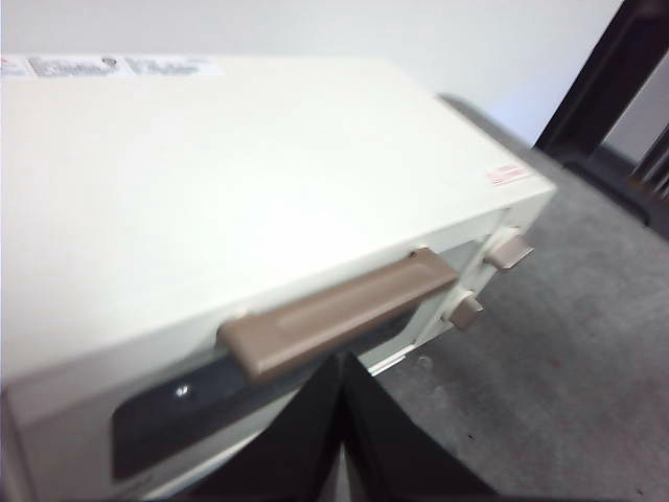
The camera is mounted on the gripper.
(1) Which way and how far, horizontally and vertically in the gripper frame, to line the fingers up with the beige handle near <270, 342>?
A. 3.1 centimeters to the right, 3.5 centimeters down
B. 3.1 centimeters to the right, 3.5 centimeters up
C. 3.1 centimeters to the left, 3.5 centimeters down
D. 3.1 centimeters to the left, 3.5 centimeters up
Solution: C
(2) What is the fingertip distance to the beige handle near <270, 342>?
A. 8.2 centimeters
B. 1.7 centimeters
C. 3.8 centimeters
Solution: A
